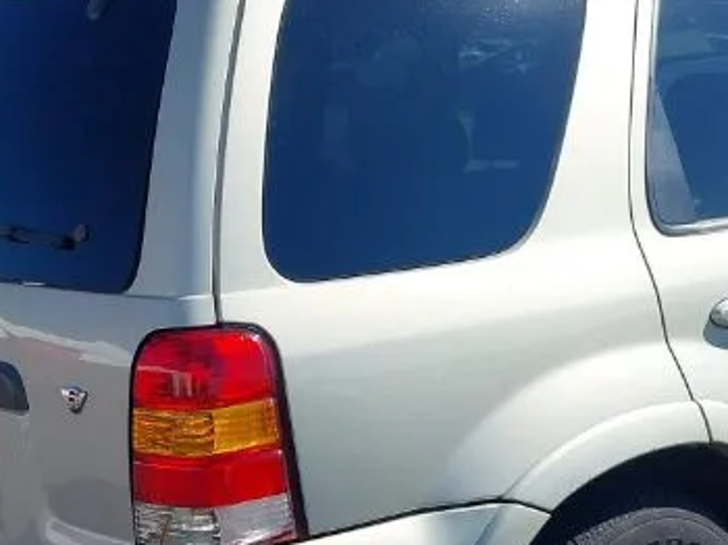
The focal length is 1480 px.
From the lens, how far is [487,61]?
2.75 metres

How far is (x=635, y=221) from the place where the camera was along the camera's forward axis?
9.25 ft

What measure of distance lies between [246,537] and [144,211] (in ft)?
1.79

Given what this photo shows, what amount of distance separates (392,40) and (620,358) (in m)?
0.71

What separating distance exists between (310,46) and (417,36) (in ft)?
0.80

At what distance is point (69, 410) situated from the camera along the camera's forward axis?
2.44 meters

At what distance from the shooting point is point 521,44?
2.80 metres

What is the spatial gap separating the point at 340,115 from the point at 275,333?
1.40 feet

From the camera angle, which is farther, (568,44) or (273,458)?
(568,44)

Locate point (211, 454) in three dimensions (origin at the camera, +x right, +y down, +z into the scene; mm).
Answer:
(-234, 280, 2287)

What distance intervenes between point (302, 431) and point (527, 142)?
75 cm

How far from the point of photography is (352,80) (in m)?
2.57

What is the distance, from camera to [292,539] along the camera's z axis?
2.32m

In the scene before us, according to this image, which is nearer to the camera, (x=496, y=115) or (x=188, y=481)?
(x=188, y=481)

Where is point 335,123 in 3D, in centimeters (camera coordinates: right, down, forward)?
(-5, -25, 251)

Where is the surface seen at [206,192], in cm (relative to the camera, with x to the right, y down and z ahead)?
(-24, -12, 235)

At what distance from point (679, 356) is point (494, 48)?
68 centimetres

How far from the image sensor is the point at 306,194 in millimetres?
2438

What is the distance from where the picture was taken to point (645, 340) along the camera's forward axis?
9.04 ft

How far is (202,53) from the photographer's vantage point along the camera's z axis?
7.96 ft

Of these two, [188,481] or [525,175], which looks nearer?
[188,481]
